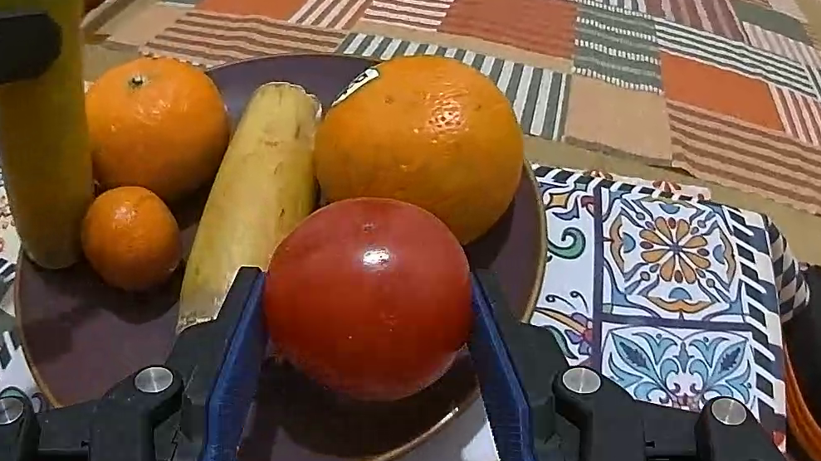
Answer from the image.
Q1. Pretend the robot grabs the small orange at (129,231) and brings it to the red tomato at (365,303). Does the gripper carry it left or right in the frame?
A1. right

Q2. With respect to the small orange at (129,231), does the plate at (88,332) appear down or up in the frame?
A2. down

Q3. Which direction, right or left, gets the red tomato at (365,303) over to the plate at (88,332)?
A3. left

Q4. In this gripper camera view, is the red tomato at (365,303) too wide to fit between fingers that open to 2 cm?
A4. Yes

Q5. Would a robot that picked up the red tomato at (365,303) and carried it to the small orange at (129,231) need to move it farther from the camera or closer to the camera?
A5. farther

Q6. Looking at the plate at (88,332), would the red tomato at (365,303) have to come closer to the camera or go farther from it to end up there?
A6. farther

